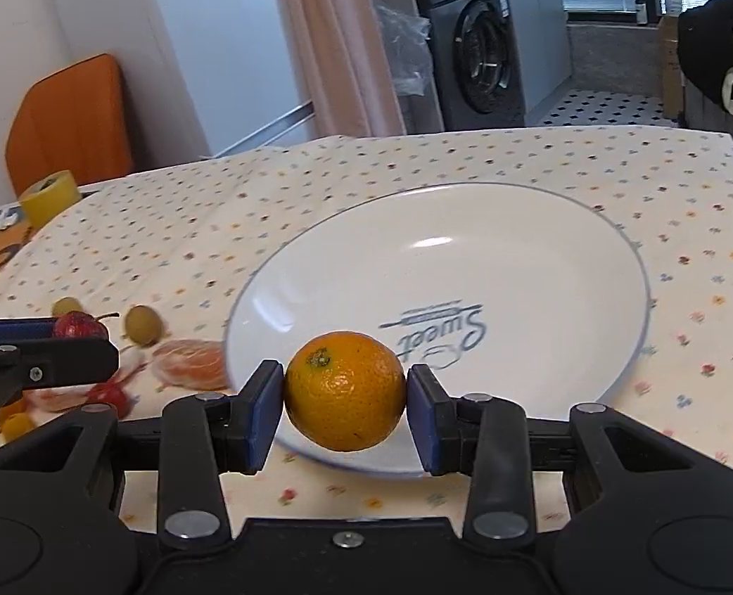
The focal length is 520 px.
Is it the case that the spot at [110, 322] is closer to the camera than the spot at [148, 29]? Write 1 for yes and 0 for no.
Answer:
1
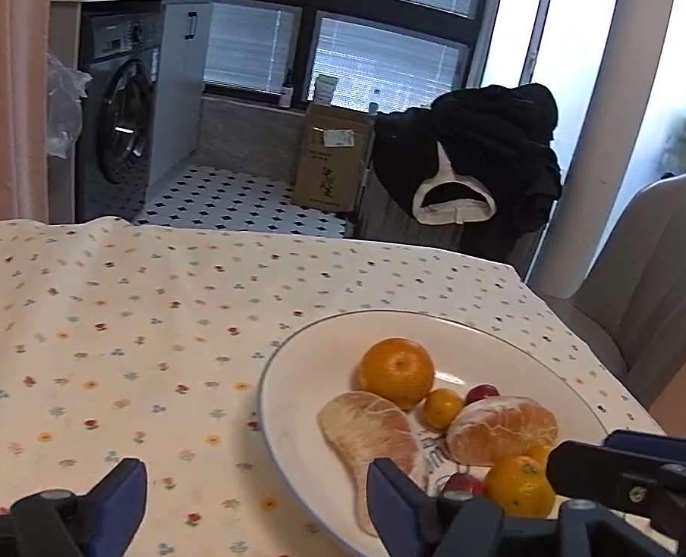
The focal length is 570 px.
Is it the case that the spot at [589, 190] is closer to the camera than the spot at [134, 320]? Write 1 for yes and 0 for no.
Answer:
0
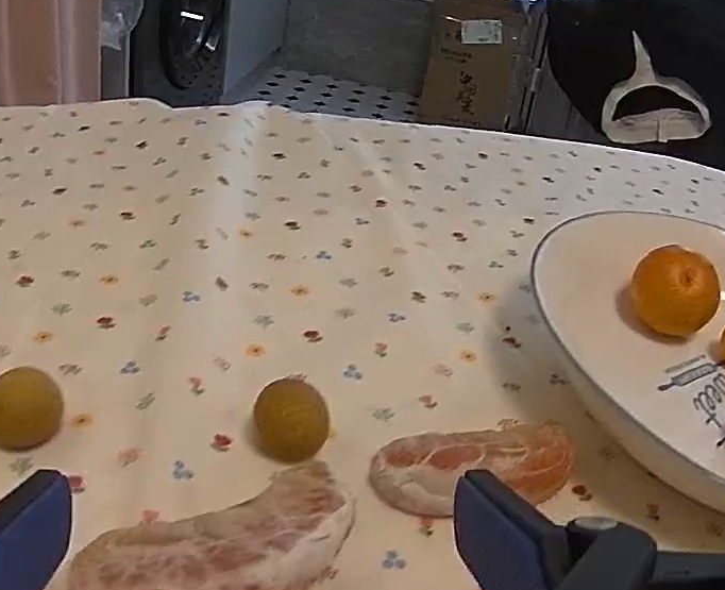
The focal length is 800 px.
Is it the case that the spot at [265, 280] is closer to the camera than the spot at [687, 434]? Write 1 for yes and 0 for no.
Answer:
0
